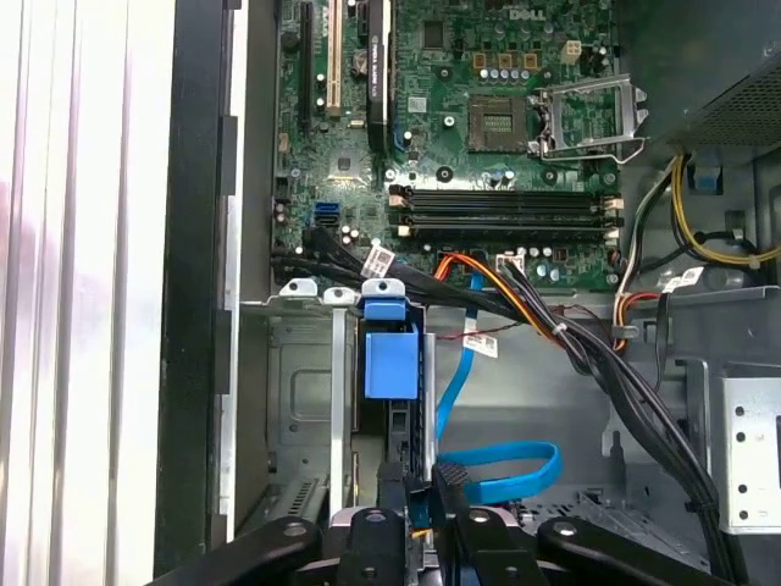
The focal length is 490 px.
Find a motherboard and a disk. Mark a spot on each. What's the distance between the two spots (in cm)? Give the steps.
Motherboard: at (476, 147), depth ≈ 34.4 cm
Disk: at (394, 366), depth ≈ 19.4 cm
Difference across the image ≈ 14.8 cm
Depth difference = 34.4 - 19.4 = 15.0 cm
Straight-line distance = √(difference across the image² + depth difference²) = √(14.8² + 15.0²) = 21.1 cm
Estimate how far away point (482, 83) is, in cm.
34.8
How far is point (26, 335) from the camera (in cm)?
35.0
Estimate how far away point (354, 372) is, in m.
0.198
